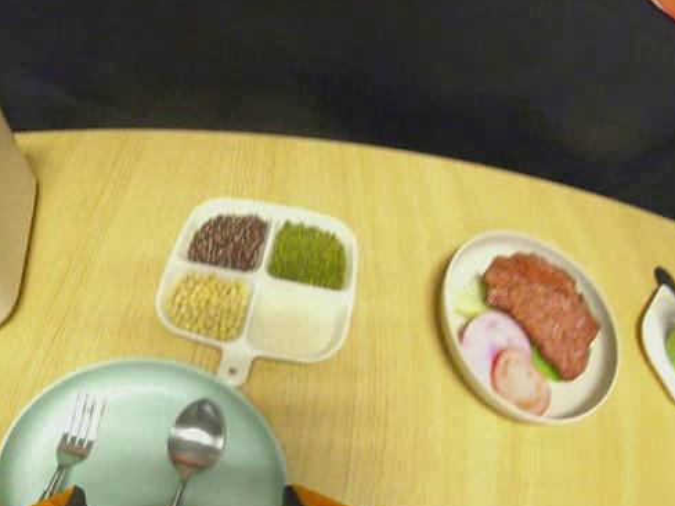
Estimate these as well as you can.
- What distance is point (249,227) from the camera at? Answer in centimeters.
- Close to 44 cm.
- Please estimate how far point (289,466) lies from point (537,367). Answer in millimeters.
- That's roughly 250 mm.
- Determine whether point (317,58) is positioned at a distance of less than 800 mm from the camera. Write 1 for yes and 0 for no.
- 1
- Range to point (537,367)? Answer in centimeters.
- Looks like 39 cm.
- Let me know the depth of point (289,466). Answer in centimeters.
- The depth is 30 cm.
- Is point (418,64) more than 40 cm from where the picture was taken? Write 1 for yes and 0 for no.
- 1
